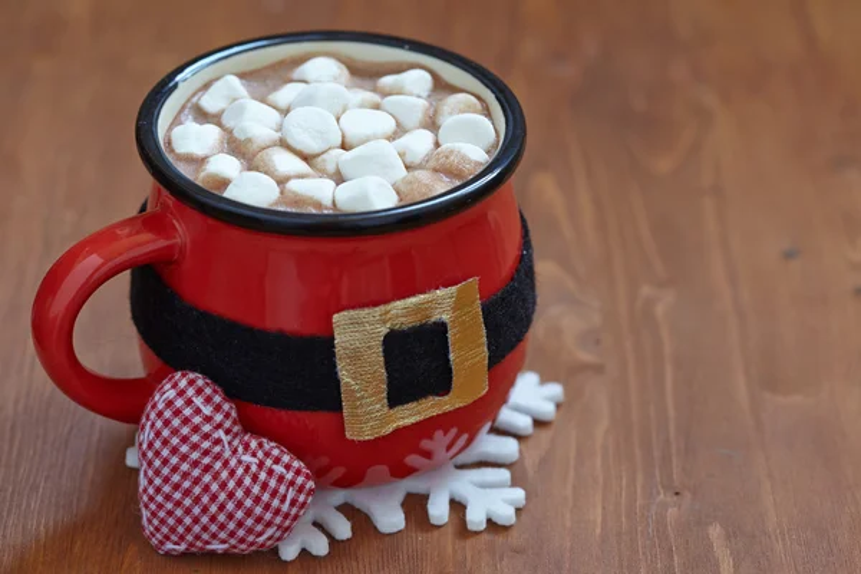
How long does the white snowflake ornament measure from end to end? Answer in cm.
10.5 cm
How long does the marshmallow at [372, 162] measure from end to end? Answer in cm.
1.5 cm
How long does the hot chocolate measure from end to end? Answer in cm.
7.7 cm
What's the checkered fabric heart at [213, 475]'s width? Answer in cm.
4.2 cm
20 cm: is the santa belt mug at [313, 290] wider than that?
no
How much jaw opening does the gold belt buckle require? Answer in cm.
3.6 cm
